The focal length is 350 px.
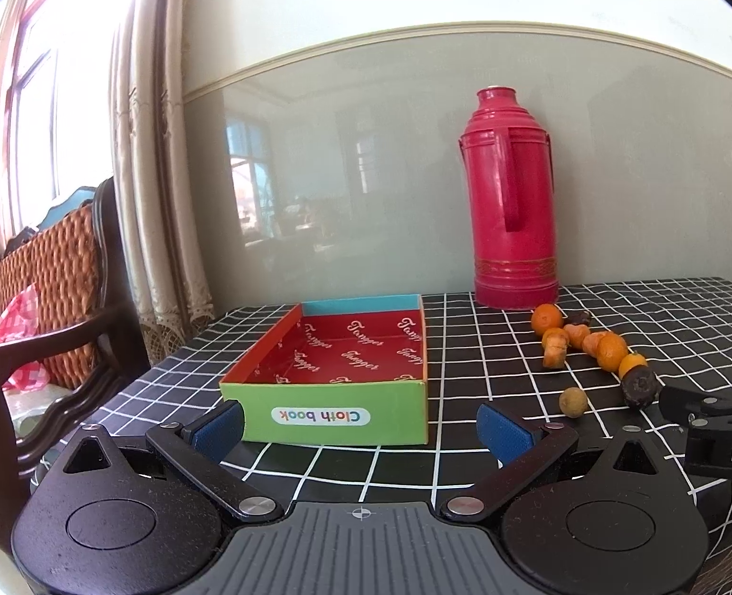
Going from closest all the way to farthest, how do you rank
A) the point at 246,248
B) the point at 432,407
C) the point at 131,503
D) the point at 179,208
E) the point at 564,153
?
the point at 131,503 < the point at 432,407 < the point at 564,153 < the point at 179,208 < the point at 246,248

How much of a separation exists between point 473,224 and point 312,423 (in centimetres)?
41.9

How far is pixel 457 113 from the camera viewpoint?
58.4 cm

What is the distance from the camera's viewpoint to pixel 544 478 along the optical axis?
6.9cm

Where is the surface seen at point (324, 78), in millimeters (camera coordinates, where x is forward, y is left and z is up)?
(616, 81, 443)

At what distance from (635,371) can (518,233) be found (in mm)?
292

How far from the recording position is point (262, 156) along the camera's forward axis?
682mm

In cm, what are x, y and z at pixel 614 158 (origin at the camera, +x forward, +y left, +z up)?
(53.1, -48.5, 27.9)

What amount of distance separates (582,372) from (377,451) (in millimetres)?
220

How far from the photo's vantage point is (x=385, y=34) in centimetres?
56.4

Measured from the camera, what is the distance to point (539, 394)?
285mm

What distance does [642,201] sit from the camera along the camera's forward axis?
21.03 inches

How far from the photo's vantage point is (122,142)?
0.56 metres

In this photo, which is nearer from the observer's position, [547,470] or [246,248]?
[547,470]

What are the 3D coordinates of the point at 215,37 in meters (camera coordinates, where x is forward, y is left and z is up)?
(0.629, 0.357, 0.635)

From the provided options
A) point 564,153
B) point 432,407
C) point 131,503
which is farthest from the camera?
point 564,153

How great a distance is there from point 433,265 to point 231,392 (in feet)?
1.60

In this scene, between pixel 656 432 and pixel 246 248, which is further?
pixel 246 248

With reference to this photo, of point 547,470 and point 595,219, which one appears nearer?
point 547,470

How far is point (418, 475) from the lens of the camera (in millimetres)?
217

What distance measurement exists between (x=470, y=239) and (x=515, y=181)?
206mm

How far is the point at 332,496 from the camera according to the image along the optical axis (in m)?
0.20

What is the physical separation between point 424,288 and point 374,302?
0.24m
